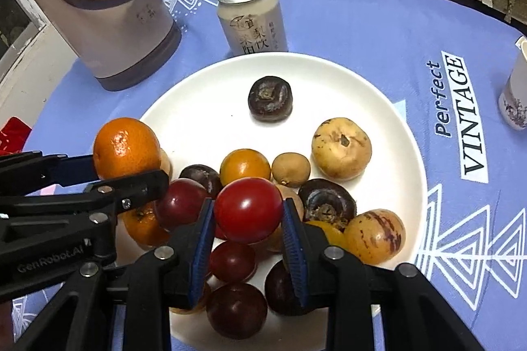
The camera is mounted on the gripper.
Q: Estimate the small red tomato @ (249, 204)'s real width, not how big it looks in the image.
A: About 31 millimeters
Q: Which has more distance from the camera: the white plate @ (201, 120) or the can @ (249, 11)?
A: The white plate
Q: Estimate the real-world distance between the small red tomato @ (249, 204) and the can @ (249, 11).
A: About 182 millimeters
